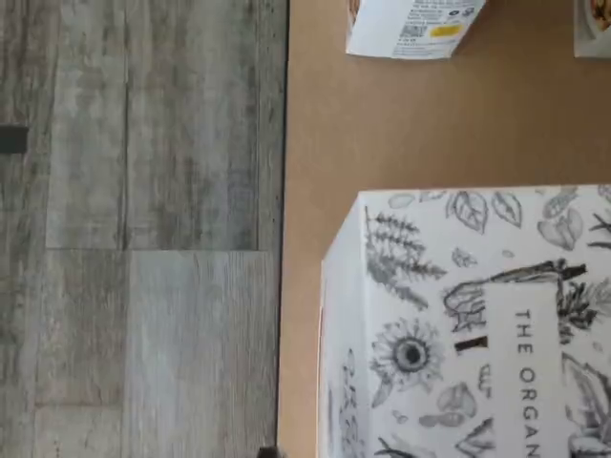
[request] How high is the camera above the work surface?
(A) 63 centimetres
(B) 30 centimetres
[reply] (B) 30 centimetres
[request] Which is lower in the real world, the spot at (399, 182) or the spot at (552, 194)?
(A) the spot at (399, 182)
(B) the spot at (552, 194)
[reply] (A) the spot at (399, 182)
